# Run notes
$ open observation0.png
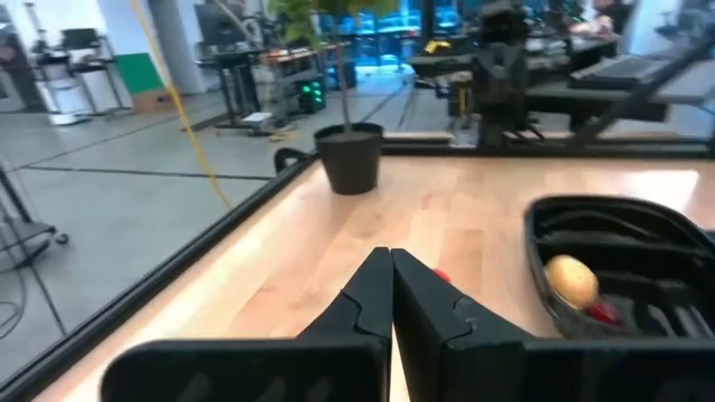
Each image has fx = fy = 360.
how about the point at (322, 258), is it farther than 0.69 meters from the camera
Nope

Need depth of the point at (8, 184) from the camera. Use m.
2.43

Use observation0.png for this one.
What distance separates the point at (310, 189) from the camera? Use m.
0.65

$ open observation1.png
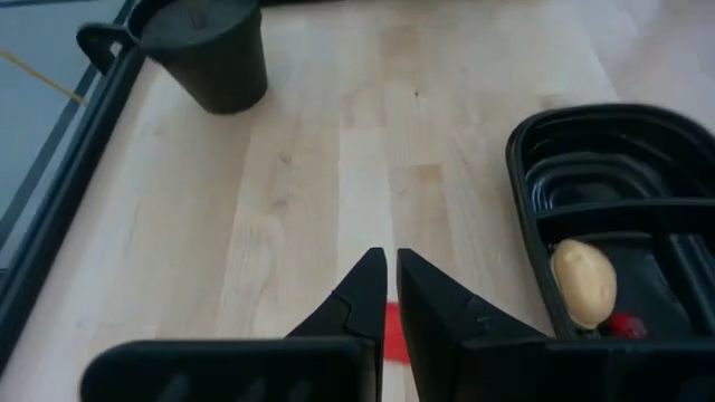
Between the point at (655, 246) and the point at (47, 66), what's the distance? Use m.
2.64

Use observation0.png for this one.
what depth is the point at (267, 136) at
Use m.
4.38

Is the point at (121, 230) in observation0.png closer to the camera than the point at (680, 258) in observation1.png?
Nope

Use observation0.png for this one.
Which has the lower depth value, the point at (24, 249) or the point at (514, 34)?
point at (514, 34)

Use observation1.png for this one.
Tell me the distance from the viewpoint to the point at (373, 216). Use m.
0.32

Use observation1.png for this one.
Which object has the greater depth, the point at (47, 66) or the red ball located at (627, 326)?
point at (47, 66)

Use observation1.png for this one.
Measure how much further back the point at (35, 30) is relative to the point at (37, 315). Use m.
1.82

